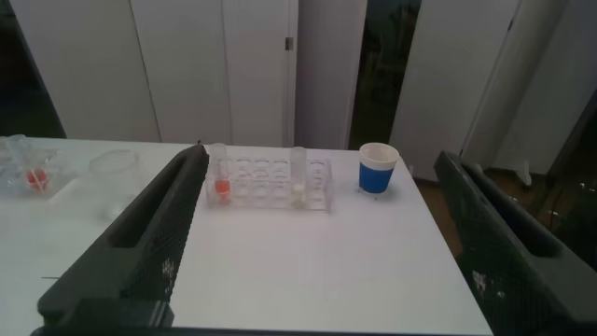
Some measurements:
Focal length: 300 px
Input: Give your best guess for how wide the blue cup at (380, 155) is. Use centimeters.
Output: 6.2 centimeters
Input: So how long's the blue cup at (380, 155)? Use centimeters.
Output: 10.3 centimeters
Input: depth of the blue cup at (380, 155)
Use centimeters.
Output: 60.9 centimeters
